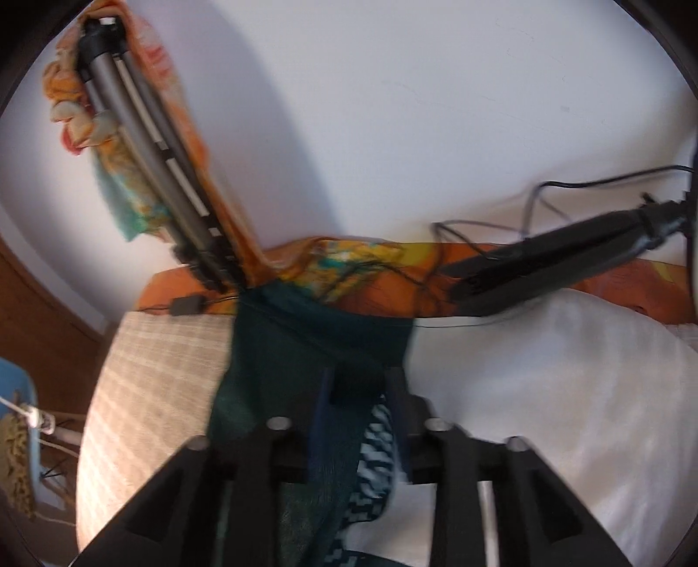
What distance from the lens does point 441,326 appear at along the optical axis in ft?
0.574

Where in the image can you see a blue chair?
(13, 379)

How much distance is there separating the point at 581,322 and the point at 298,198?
25.4cm

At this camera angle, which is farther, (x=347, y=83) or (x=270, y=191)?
(x=270, y=191)

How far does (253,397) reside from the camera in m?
0.177

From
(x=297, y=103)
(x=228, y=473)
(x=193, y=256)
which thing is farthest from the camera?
(x=193, y=256)

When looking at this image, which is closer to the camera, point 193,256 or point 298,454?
point 298,454

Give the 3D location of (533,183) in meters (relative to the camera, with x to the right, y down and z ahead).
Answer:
(0.145, -0.090, 0.164)

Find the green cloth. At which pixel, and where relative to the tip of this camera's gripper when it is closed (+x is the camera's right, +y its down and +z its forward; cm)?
[306, 349], offset (-3.2, 0.0, 5.4)

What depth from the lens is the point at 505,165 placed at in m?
0.163

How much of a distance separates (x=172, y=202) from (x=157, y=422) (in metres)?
0.213

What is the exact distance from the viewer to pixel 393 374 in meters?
0.111

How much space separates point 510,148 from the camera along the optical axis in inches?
5.96

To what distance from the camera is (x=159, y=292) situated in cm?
34.1

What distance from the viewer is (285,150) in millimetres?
194

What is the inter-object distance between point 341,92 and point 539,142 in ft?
0.489

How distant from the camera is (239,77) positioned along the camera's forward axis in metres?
0.141

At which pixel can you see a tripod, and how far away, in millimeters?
(162, 175), 139 millimeters

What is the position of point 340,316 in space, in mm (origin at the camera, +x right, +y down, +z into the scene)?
(-7, 14, 192)

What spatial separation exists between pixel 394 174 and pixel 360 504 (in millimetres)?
230
